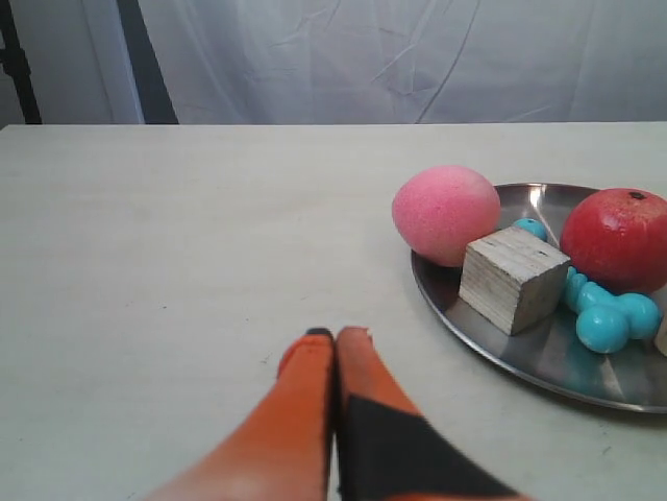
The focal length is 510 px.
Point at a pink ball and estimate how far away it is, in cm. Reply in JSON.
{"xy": [448, 208], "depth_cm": 37.5}
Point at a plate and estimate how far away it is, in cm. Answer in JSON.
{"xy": [626, 380], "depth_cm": 32.6}
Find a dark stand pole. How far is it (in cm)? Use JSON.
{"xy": [15, 62], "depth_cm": 75.5}
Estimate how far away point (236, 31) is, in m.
0.782
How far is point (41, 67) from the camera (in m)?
0.845
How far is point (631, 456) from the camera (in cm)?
28.6
